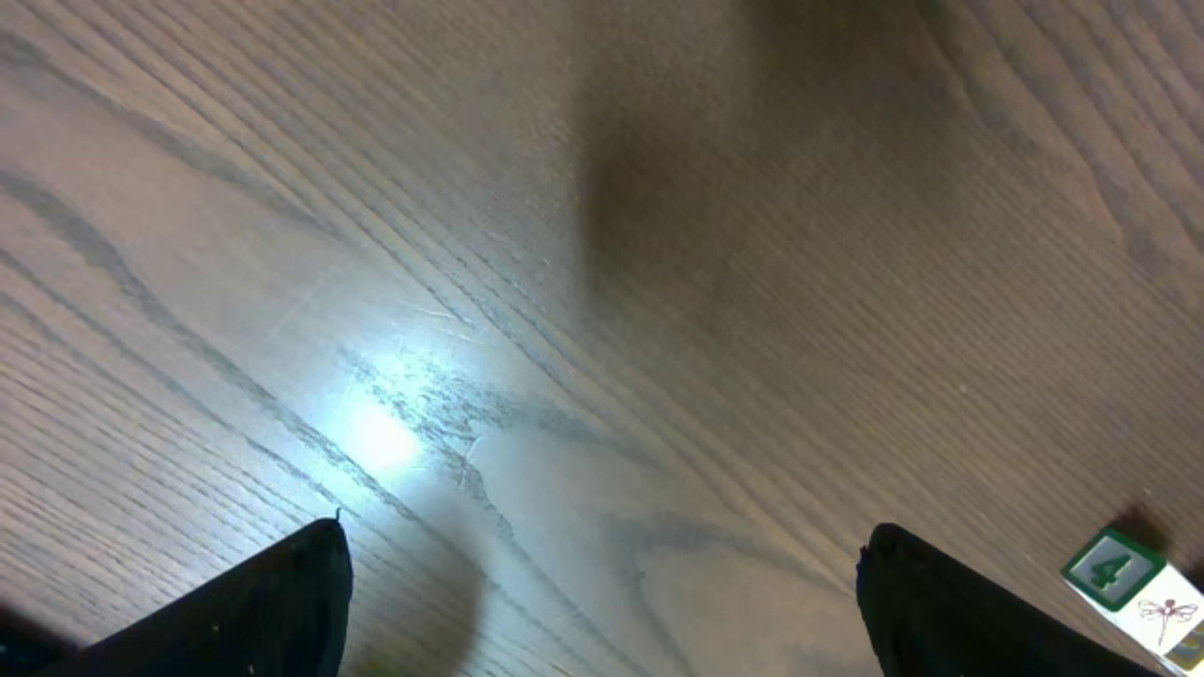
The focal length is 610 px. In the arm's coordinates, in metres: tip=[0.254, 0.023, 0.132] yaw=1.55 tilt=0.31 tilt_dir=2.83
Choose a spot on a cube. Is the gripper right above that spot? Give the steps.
Cube: pixel (1122, 576)
Going straight down, the gripper lands at: (570, 368)
Offset right in the picture ≈ 0.224 m
Offset up in the picture ≈ -0.084 m
Picture right, in the arm's axes = (cos(yaw), sin(yaw)) = (cos(1.55), sin(1.55)) = (0.021, 1.000)
Picture up, in the arm's axes = (-sin(yaw), cos(yaw)) = (-1.000, 0.021)
Move = offset right * picture right + offset up * picture up = 0.224 * (0.021, 1.000) + (-0.084) * (-1.000, 0.021) = (0.089, 0.222) m
Goal = tip + move = (0.254, 0.023) + (0.089, 0.222) = (0.343, 0.245) m
Distance to move = sqrt(0.089^2 + 0.222^2) = 0.239 m
Lined up (within 0.02 m)? 0.239 >= 0.02, so no
